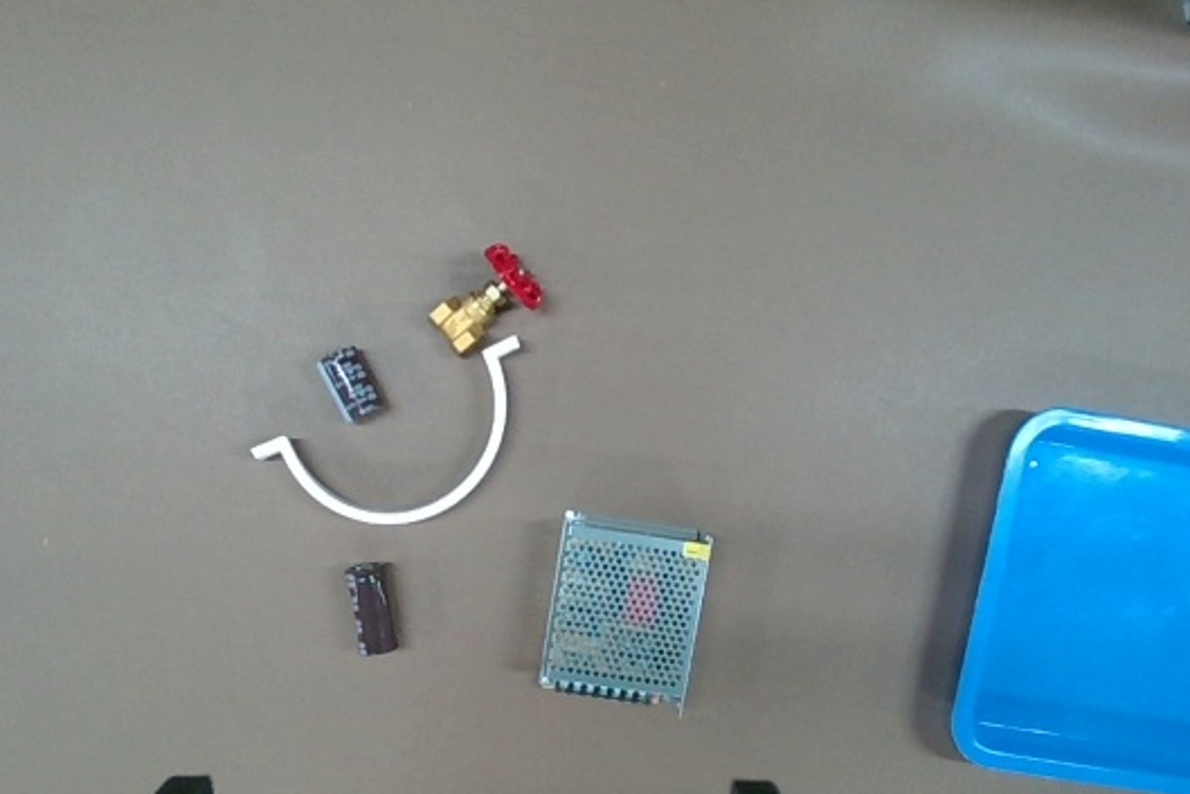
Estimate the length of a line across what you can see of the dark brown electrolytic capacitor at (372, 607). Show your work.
Physical span: about 6.5 cm
Edge pixels: (365, 563), (380, 654)
Span in pixels = sqrt((380 - 365)^2 + (654 - 563)^2) = 92 px
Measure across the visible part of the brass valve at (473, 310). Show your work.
Physical span: about 6.8 cm
Edge pixels: (445, 334), (523, 269)
Span in pixels = sqrt((523 - 445)^2 + (334 - 269)^2) = 102 px
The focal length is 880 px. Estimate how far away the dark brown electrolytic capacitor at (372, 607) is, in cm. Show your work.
Depth = focal length * physical span / span in pixels = 880 * 6.5 / 92 = 62.2 cm
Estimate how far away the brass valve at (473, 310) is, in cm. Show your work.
Depth = focal length * physical span / span in pixels = 880 * 6.8 / 102 = 58.7 cm
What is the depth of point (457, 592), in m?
0.634
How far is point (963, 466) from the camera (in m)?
0.638
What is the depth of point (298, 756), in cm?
64.1
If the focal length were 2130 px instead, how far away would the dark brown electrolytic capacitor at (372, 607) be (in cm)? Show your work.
Depth = focal length * physical span / span in pixels = 2130 * 6.5 / 92 = 150.5 cm
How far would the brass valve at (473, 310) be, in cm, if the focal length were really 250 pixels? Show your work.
Depth = focal length * physical span / span in pixels = 250 * 6.8 / 102 = 16.7 cm
